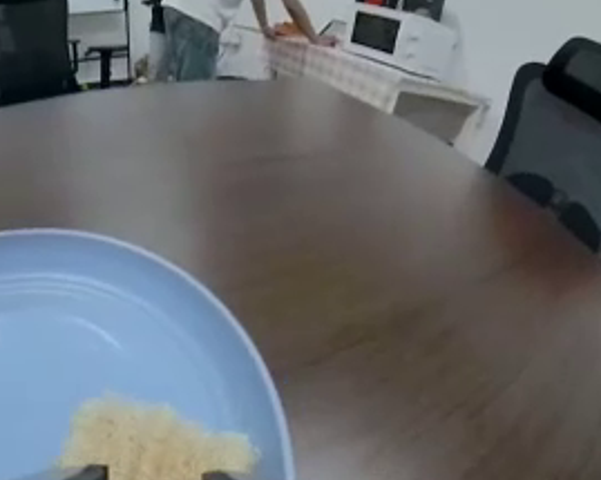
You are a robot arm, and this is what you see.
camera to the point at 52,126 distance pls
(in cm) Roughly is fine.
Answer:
38 centimeters
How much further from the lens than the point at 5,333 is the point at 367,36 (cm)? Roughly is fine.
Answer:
167 centimeters
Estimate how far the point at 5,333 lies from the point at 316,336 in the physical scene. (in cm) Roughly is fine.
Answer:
18 centimeters
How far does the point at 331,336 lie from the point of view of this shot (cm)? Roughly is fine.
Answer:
21 centimeters
